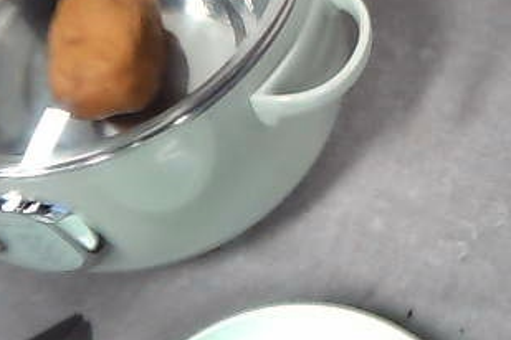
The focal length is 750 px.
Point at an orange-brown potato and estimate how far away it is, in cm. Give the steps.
Location: (106, 48)
Edges: (48, 45), (164, 45)
Size in the image = 164 - 48 = 116 px
Real size ≈ 5.8 cm
Distance = focal length · real size / size in the image = 750 · 5.8 / 116 = 37.5 cm
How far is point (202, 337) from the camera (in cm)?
37.3
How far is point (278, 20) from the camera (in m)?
0.322
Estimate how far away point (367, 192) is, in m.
0.429
